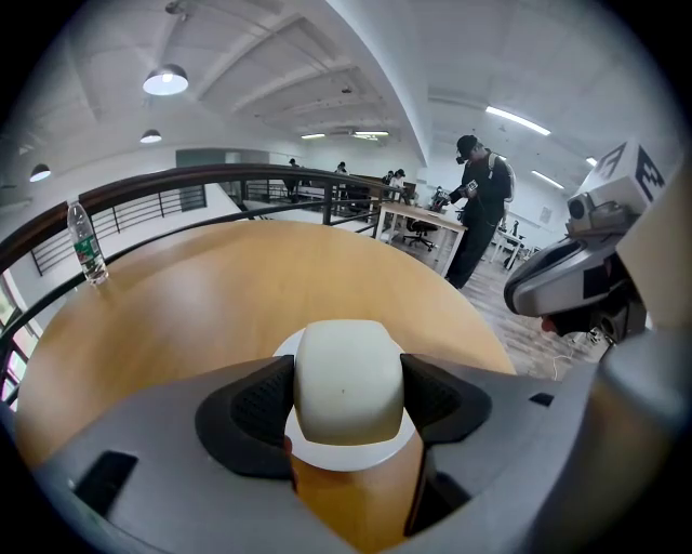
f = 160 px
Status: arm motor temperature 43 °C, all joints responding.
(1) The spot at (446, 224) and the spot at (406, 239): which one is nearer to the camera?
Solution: the spot at (446, 224)
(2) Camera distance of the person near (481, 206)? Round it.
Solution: 1.2 meters
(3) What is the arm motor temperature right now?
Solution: The arm motor temperature is 43 °C.
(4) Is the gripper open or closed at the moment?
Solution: Closed around a pale object
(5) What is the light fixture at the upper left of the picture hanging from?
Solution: The ceiling
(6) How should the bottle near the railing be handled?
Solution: Grip it gently around the middle and keep it upright so that it doesn't get crushed or tip over.
